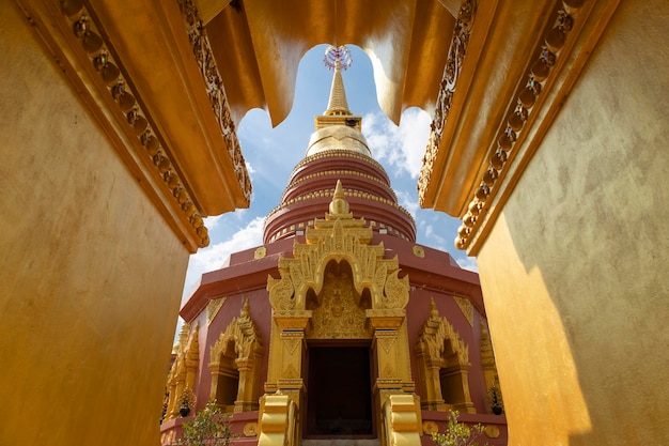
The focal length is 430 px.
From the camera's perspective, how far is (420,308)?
10.2 m

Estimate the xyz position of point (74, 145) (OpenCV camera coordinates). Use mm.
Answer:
(-961, -284, 1603)

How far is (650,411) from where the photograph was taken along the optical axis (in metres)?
1.36

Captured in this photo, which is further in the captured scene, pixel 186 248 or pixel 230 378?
pixel 230 378

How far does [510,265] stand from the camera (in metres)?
2.43

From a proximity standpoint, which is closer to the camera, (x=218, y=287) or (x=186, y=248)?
(x=186, y=248)

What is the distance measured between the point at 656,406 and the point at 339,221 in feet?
26.9

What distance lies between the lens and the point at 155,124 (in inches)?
85.2

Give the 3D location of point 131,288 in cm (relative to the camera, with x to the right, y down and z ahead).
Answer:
(-94, 30, 201)

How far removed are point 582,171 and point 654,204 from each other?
381mm

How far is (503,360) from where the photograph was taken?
101 inches

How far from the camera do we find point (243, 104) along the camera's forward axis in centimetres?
321

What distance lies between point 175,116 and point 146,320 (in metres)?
1.03

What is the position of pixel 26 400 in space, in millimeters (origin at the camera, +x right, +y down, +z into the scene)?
(-954, 549, 1343)

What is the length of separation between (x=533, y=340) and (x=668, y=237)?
1.03 metres

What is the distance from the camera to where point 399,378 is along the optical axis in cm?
740

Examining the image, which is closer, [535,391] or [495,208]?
[535,391]

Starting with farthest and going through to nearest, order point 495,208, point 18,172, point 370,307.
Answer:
point 370,307, point 495,208, point 18,172

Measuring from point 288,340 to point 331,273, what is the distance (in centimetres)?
203

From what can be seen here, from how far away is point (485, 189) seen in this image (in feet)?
8.46

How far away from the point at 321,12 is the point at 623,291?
2810mm

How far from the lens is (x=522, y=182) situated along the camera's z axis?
2.21 meters

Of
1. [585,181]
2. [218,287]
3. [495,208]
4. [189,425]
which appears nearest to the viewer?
[585,181]
